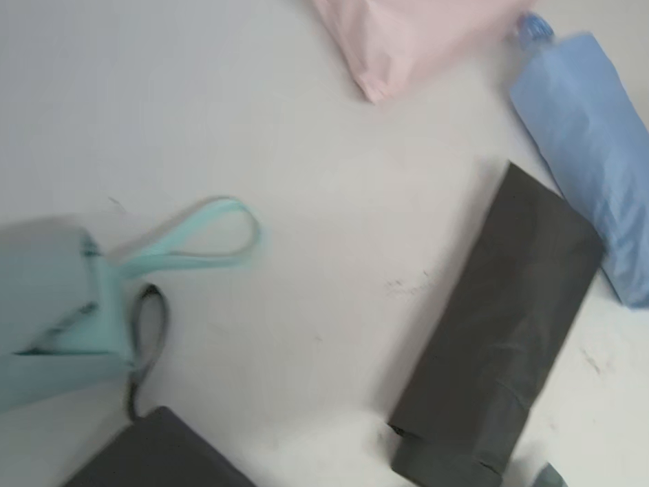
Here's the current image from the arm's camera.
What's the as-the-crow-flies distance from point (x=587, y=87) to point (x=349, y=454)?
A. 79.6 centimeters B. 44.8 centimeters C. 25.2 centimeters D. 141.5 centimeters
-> C.
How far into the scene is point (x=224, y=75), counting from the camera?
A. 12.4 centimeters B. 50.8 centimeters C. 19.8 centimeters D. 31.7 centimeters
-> D.
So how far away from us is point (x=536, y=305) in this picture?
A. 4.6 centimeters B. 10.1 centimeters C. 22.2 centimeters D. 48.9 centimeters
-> C.
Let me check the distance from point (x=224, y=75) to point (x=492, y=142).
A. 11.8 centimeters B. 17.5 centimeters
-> B.
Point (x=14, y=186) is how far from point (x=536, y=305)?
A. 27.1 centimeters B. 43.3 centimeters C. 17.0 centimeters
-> A.
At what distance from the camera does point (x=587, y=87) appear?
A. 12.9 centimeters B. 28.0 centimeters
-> B.
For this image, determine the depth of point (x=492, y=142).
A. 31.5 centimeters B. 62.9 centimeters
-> A.
